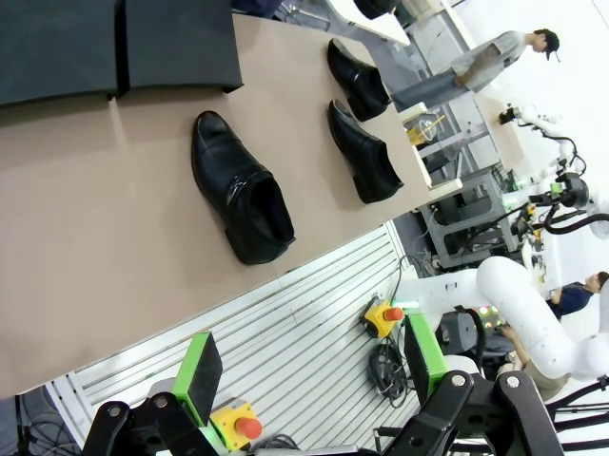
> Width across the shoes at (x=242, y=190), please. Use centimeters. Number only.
10.5
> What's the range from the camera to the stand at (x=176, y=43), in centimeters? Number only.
46.8
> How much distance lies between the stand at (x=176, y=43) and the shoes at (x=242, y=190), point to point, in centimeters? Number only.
27.0
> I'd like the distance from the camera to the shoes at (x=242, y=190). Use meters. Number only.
0.494
